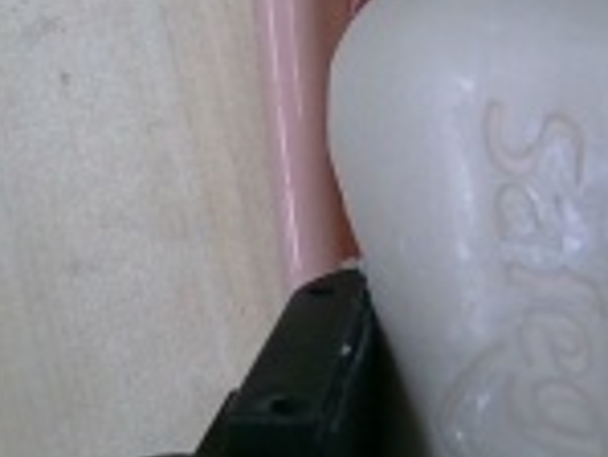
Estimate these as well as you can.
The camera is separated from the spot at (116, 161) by 15.2 centimeters.
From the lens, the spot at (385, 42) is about 7.8 centimeters away.
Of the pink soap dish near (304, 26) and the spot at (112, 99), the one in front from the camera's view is the pink soap dish near (304, 26).
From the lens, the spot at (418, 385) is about 7.7 centimeters away.
